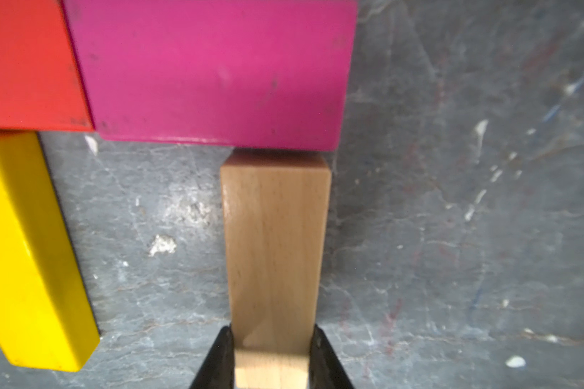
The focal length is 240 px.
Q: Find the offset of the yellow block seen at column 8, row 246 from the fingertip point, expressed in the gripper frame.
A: 0.085 m to the left, 0.043 m up, 0.002 m back
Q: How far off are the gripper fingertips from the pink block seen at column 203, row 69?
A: 0.090 m
